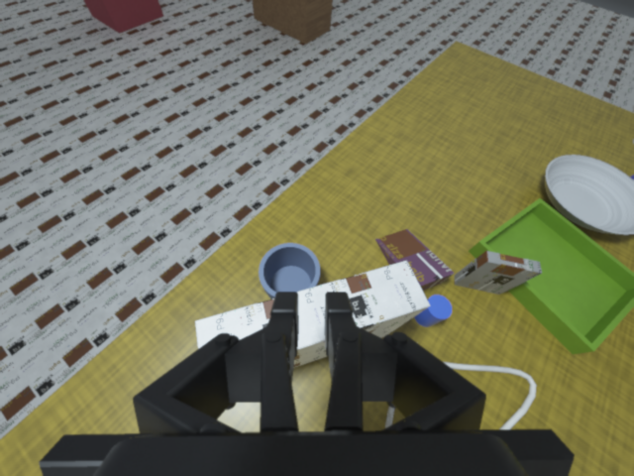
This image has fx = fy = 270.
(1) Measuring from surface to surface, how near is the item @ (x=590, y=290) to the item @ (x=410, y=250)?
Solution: Approximately 6 cm
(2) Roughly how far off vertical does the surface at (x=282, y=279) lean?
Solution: Approximately 90 degrees
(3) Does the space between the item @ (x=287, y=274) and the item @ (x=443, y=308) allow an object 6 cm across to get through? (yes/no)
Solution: Yes
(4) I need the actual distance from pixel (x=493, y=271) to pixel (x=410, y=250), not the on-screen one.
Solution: Approximately 10 cm
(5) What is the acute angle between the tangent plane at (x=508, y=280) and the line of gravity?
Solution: Approximately 0 degrees
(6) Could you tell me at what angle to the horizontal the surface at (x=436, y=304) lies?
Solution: Approximately 0 degrees
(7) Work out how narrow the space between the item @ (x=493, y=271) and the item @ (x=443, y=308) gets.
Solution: Approximately 5 cm
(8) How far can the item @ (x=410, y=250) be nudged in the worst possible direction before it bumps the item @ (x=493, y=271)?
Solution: Approximately 2 cm
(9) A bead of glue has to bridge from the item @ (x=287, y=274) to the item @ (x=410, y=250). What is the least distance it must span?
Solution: Approximately 10 cm
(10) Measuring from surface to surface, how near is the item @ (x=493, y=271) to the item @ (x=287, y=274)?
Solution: Approximately 18 cm
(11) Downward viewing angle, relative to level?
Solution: Approximately 60 degrees
